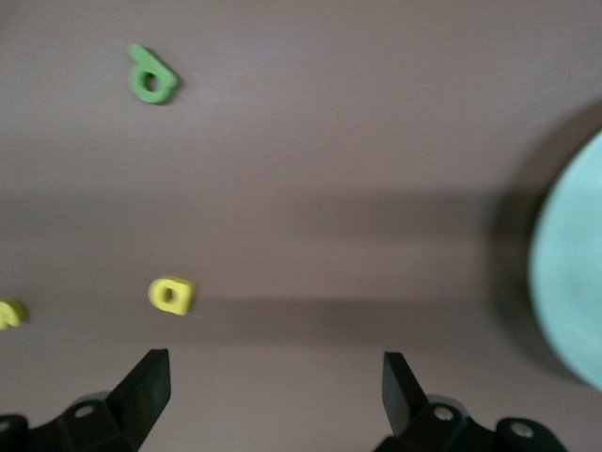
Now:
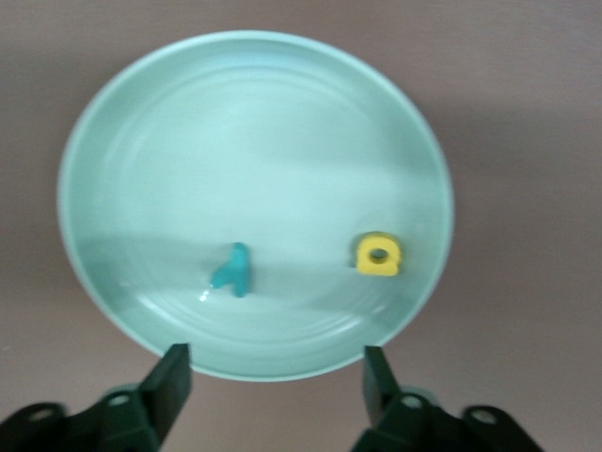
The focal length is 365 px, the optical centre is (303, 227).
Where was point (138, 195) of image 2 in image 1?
[576, 222]
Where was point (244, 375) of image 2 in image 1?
out of view
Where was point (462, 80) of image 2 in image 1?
out of view
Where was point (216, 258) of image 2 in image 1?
out of view
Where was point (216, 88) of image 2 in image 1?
out of view
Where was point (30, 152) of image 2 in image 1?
[471, 195]
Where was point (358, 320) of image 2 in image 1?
out of view
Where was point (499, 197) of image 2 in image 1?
out of view
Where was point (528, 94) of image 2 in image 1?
out of view
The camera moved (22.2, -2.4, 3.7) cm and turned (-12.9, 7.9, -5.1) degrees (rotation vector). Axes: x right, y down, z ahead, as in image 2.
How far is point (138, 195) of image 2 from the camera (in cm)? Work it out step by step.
Same point in image 1: (576, 222)
Lens distortion: small
Without the rotation = (576, 222) rotated by (12.9, -7.9, 5.1) degrees = (512, 163)
Disparity in x = 512 - 138 = 374 px
Pixels from centre = 512 - 303 = 209 px
Depth = (focal length * move right - pixels from centre * move ahead) / disparity = (365 * 22.2 - 209 * 3.7) / 374 = (8103 - 773.3) / 374 = 7329.7 / 374 = 19.6 cm
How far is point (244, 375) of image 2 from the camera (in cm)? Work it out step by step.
Same point in image 1: out of view, so can't triangulate
Estimated depth ~ 23.0 cm
